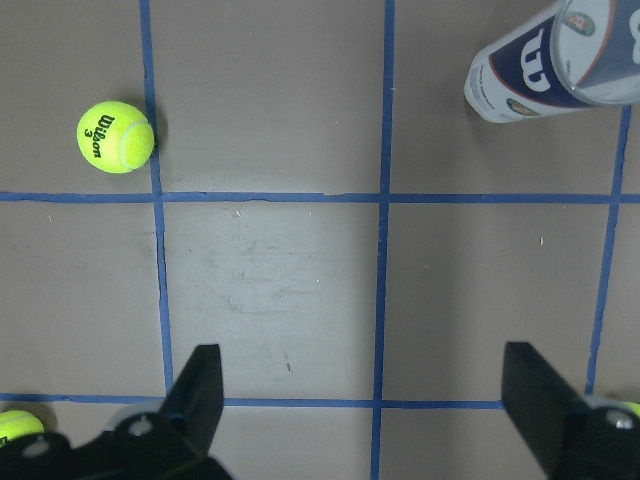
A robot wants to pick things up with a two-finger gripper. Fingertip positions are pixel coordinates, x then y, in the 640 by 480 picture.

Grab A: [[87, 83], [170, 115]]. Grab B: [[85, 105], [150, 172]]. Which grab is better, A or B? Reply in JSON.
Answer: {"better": "B", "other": "slips"}

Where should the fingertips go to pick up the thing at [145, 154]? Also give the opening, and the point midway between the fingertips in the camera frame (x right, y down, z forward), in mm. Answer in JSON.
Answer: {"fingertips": [[115, 91], [122, 183]], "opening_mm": 87, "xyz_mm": [-201, -97, 449]}

